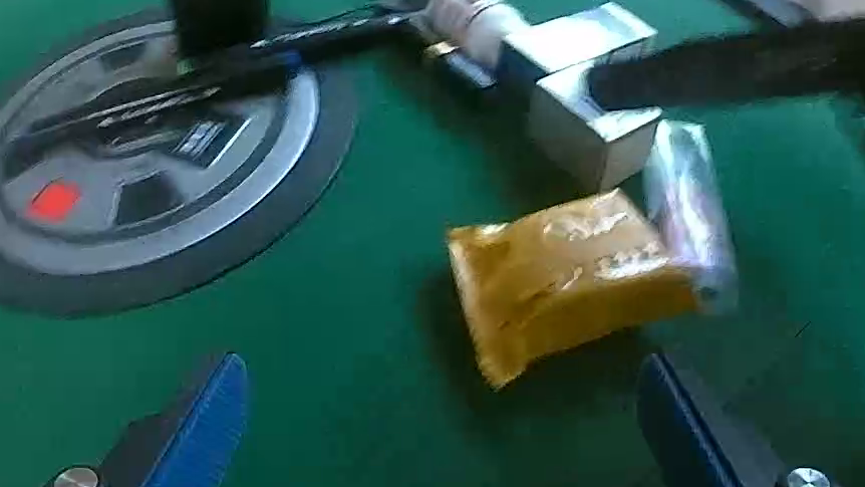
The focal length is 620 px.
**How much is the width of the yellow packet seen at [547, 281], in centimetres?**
~4.9 centimetres

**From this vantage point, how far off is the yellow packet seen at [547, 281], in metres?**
~0.198 metres

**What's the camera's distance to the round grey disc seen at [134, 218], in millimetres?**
~243 millimetres

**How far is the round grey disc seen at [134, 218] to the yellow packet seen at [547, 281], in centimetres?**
~17.3 centimetres

